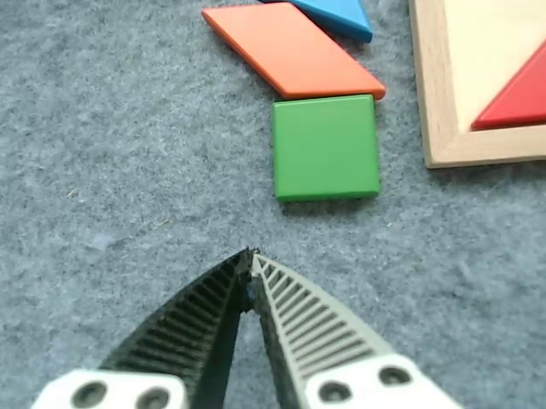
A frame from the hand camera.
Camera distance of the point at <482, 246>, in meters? ~0.127 meters
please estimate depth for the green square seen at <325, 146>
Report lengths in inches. ~5.1 inches
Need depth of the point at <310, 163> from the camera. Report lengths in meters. ~0.130 meters
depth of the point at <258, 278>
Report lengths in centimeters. ~11.4 centimeters
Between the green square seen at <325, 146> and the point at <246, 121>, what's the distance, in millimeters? ~34 millimeters
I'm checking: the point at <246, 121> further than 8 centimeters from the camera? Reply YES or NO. YES
